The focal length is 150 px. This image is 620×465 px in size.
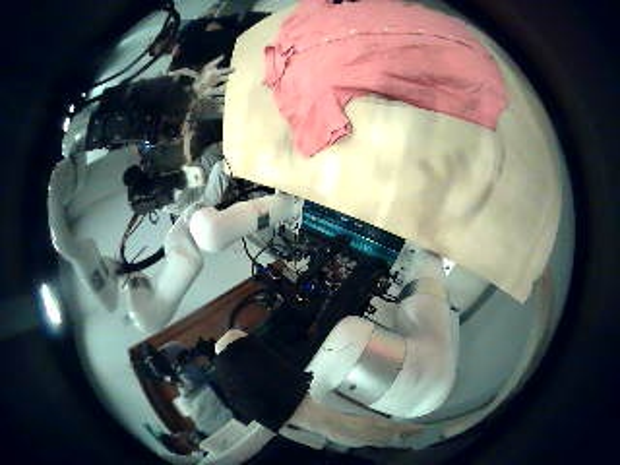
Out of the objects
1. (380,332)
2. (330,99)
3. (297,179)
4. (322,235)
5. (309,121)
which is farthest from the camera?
(322,235)

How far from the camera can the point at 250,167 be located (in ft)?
1.707

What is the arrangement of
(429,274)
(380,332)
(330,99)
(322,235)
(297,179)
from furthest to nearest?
(322,235) → (297,179) → (330,99) → (429,274) → (380,332)

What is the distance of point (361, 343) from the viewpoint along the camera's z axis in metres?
0.119

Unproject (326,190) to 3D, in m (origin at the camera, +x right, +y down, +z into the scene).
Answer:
(0.054, -0.094, 0.359)

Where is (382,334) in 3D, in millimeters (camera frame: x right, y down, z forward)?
(89, 121, 130)

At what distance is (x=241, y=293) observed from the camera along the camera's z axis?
150.7 cm

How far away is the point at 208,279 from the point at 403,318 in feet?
6.504

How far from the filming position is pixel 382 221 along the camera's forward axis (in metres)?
0.296

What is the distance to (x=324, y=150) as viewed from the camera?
320mm

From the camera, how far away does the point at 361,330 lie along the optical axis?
5.33 inches

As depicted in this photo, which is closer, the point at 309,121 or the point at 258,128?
the point at 309,121

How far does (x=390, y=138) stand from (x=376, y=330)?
313 millimetres

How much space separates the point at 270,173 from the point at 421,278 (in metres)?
0.495

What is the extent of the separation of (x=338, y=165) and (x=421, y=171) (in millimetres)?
177

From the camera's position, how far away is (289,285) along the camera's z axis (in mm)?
266

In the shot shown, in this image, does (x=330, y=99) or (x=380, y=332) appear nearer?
(x=380, y=332)

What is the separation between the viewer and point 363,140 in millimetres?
259

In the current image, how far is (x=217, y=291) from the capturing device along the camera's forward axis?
1.463 m

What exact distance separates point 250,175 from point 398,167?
0.502m

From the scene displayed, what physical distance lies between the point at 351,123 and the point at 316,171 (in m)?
0.143

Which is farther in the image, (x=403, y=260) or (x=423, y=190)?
(x=403, y=260)

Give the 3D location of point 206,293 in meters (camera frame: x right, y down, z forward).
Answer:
(-1.142, 0.757, 1.400)
